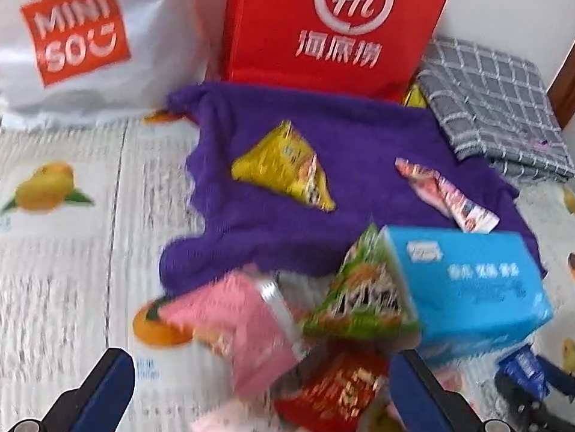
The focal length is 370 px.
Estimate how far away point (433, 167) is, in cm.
39.5
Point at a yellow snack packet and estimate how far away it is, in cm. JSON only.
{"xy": [283, 162], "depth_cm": 29.3}
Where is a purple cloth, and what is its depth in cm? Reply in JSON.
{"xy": [356, 138], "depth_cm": 39.8}
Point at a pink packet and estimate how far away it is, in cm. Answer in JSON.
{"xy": [236, 429], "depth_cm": 20.6}
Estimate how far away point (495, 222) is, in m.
0.313
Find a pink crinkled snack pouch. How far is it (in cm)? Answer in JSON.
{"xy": [239, 315], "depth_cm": 20.4}
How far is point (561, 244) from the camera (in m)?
0.384
